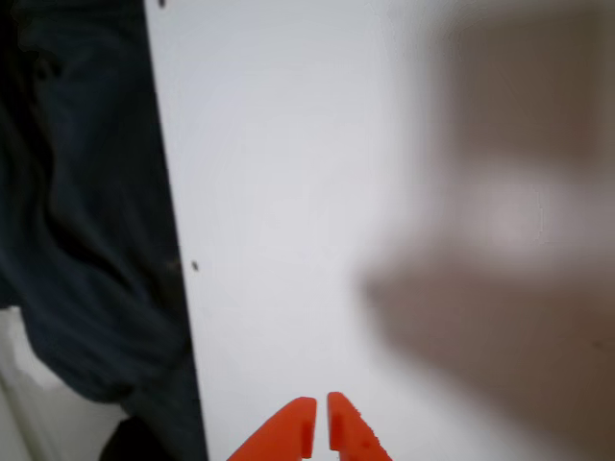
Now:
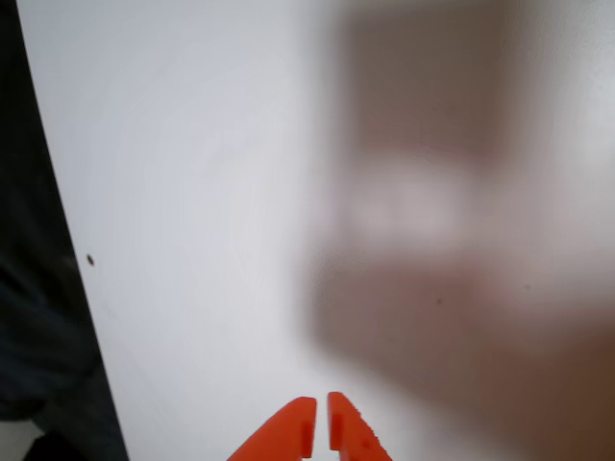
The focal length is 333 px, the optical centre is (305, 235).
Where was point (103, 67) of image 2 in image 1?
[225, 96]
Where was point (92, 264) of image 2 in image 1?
[196, 270]
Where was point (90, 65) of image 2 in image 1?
[213, 94]
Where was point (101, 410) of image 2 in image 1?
[181, 401]
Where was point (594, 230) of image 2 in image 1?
out of view
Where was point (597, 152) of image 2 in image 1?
out of view
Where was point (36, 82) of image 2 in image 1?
[162, 107]
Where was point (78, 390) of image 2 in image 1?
[163, 380]
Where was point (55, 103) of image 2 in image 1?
[177, 127]
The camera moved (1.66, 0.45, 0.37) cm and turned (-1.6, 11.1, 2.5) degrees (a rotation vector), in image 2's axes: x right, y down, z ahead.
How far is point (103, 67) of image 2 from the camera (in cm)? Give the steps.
In image 1: (225, 96)
Lens distortion: small
Without the rotation = (225, 96) rotated by (1.6, -11.1, -2.5) degrees = (144, 80)
Parallax in x = 144 - 103 = 41 px
Pixels from centre = 144 - 305 = -161 px
Depth = (focal length × move right - pixels from centre × move ahead) / parallax = (333 × 1.66 - (-161) × 0.37) / 41 = (552.78 - (-59.57)) / 41 = 612.35 / 41 = 14.9 cm
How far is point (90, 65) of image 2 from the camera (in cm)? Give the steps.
In image 1: (213, 94)
Lens distortion: small
Without the rotation = (213, 94) rotated by (1.6, -11.1, -2.5) degrees = (130, 77)
Parallax in x = 130 - 90 = 40 px
Pixels from centre = 130 - 305 = -175 px
Depth = (focal length × move right - pixels from centre × move ahead) / parallax = (333 × 1.66 - (-175) × 0.37) / 40 = (552.78 - (-64.75)) / 40 = 617.53 / 40 = 15.4 cm
